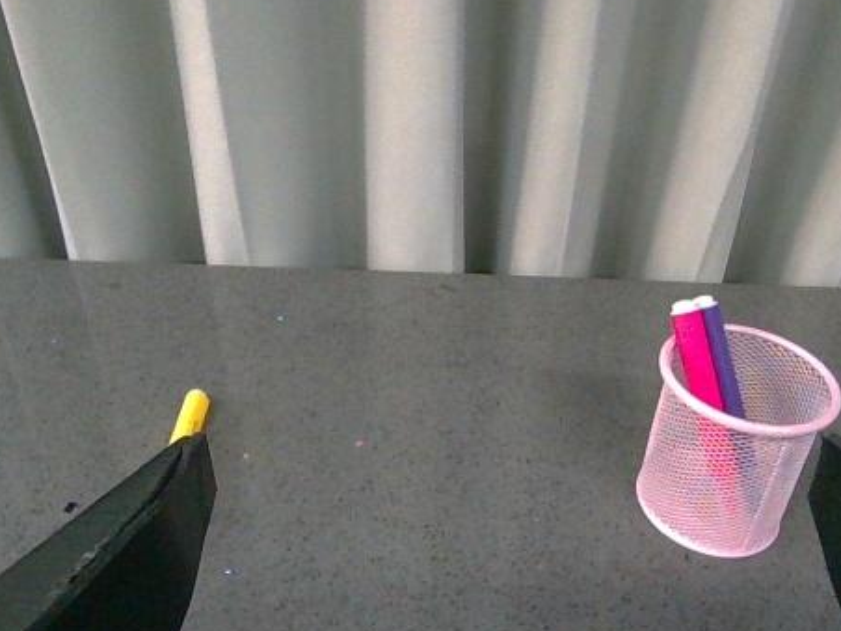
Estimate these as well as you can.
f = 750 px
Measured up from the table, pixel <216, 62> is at 18.8 centimeters.
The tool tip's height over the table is 24.8 centimeters.
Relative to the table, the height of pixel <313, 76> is 16.9 centimeters.
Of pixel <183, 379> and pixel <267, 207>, pixel <267, 207> is higher.
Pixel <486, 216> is 4.3 centimeters above the table.
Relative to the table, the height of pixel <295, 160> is 10.1 centimeters.
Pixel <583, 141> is 13.0 centimeters above the table.
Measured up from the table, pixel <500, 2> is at 22.9 centimeters.
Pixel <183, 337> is 0.0 centimeters above the table.
